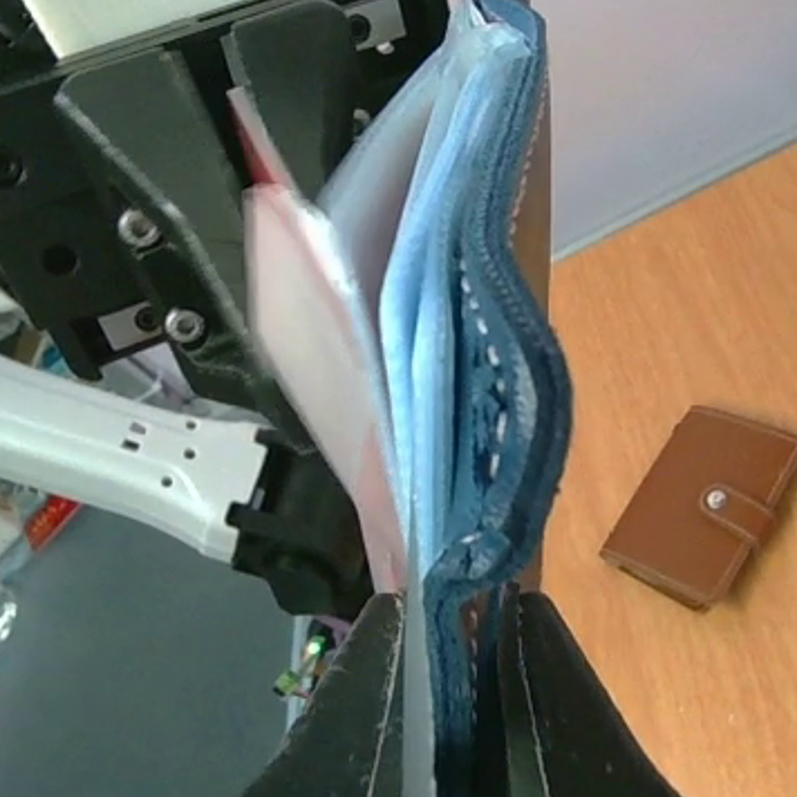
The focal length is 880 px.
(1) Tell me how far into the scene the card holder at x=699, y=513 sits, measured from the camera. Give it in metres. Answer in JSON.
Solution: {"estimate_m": 0.470}
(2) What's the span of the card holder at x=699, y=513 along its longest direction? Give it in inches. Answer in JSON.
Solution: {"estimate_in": 4.1}
